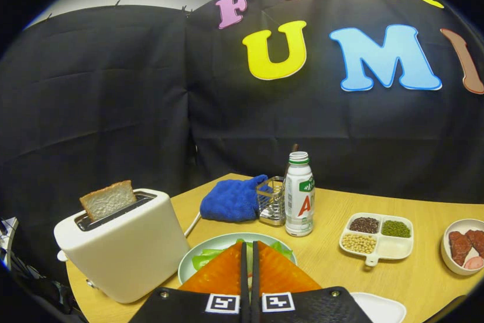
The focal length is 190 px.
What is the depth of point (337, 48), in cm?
52.6
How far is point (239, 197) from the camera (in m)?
0.503
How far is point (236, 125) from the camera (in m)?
0.913
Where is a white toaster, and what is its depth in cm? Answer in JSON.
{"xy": [123, 244], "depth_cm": 20.2}
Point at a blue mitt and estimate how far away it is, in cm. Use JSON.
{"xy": [231, 199], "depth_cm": 50.4}
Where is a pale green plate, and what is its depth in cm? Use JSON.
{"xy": [187, 265], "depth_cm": 29.4}
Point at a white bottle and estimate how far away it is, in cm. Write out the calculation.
Position in the image: (299, 194)
Endpoints: (284, 191), (314, 191)
Span in the image = 314 - 284 = 30 px
Real span ≈ 6.1 cm
Depth = focal length * real span / span in the image = 190 * 6.1 / 30 = 38.6 cm
